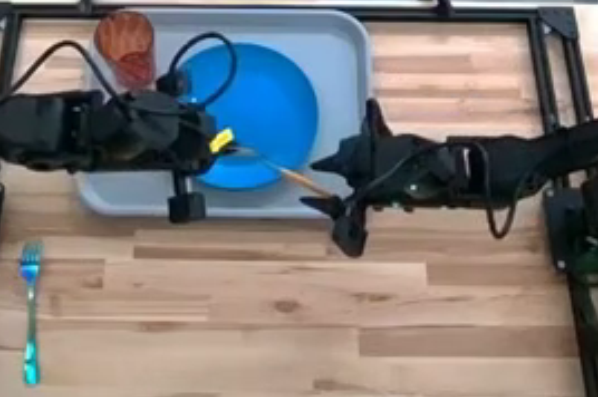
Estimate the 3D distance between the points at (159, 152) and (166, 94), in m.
0.09
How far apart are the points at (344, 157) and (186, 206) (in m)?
0.19
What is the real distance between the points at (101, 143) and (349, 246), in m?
0.32
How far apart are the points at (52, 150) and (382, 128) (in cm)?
41.9
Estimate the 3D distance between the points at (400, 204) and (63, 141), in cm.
40.1
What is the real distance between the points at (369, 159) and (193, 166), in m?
0.21
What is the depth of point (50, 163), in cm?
73.8
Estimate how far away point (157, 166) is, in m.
0.82
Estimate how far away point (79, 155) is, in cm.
72.7
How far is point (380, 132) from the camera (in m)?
0.91
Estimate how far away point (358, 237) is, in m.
0.85
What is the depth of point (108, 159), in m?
0.77
